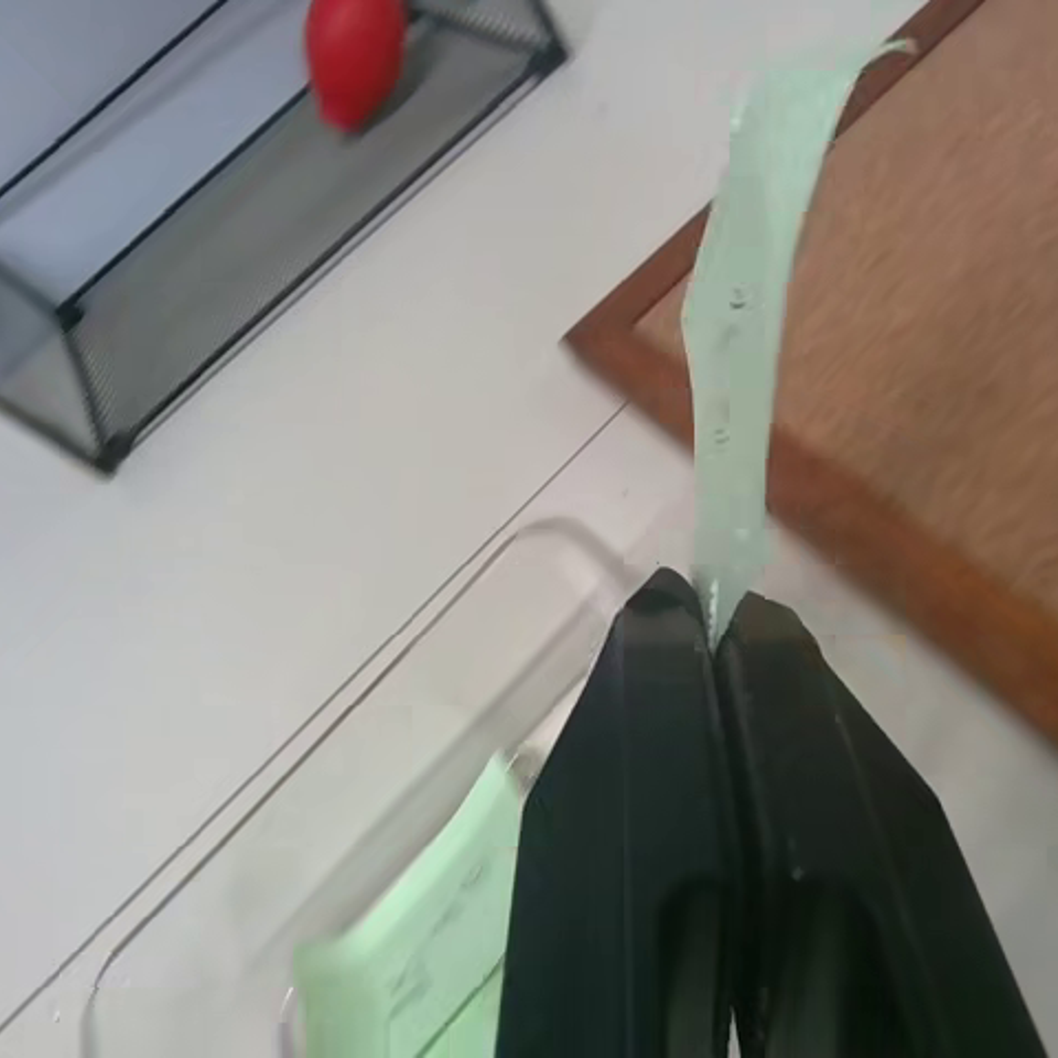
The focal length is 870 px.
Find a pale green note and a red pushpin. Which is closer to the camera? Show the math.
Pale green note: pixel (406, 986), depth ≈ 20.3 cm
Red pushpin: pixel (351, 34), depth ≈ 43.2 cm
Comparison: 20.3 < 43.2
Closer: pale green note
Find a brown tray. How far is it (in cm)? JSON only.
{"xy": [1052, 435], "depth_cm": 20.3}
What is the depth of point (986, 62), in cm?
28.0
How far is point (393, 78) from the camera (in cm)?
45.5
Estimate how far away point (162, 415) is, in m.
0.417
